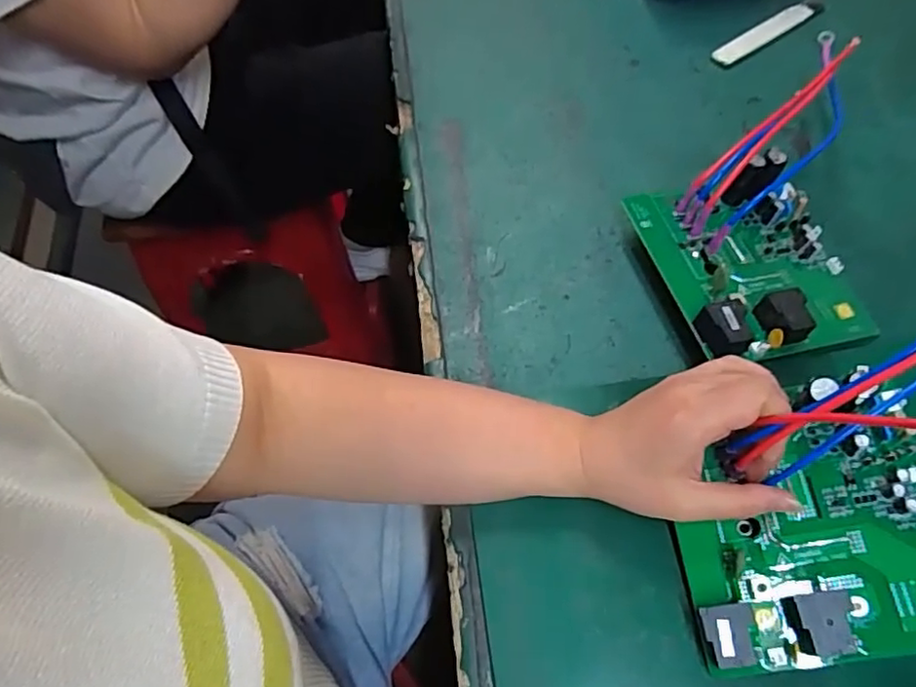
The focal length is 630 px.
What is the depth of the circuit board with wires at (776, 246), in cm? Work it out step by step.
Edges: (853, 38), (853, 345)
Physical size ≈ 22.9 cm
Size in the image = 345 − 38 = 307 px
Depth = focal length × physical size / size in the image = 630 × 22.9 / 307 = 47.0 cm
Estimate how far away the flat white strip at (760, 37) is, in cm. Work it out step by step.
Edges: (714, 63), (819, 1)
Physical size ≈ 11.2 cm
Size in the image = √((819 − 714)² + (63 − 1)²) = 122 px
Depth = focal length × physical size / size in the image = 630 × 11.2 / 122 = 57.8 cm
